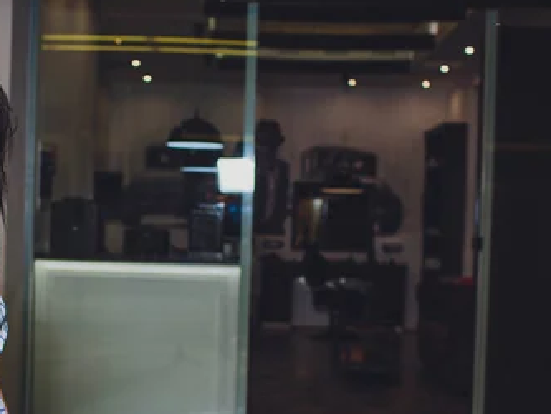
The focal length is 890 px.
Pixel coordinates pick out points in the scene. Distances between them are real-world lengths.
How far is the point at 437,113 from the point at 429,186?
877 mm

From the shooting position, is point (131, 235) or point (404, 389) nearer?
point (131, 235)

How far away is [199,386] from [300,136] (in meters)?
6.63

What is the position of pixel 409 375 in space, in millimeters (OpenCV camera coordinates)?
(1104, 1393, 7462)

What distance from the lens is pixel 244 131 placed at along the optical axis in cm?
463

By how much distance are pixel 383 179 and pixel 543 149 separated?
637 centimetres

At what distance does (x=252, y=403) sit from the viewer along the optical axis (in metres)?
5.94

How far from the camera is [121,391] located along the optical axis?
15.0 feet

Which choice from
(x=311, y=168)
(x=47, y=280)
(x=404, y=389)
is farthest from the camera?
(x=311, y=168)

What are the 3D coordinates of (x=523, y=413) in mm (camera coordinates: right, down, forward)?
(1260, 1053, 4645)

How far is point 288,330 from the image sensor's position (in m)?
10.4

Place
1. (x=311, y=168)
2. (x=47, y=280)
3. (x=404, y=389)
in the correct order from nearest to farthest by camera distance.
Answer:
(x=47, y=280), (x=404, y=389), (x=311, y=168)

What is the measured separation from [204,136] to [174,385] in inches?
51.7

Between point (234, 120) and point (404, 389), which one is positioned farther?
point (404, 389)

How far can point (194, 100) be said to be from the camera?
182 inches

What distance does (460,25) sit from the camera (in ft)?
24.2

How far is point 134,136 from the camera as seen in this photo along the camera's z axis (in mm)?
4649

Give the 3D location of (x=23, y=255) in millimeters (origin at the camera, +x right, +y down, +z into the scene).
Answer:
(-1307, 253, 4519)

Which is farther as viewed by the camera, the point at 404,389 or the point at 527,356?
the point at 404,389

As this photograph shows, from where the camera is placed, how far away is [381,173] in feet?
36.2

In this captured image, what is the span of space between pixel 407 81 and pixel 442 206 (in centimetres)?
151

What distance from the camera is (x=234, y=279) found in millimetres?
4604

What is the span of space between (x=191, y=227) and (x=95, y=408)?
1.08 m
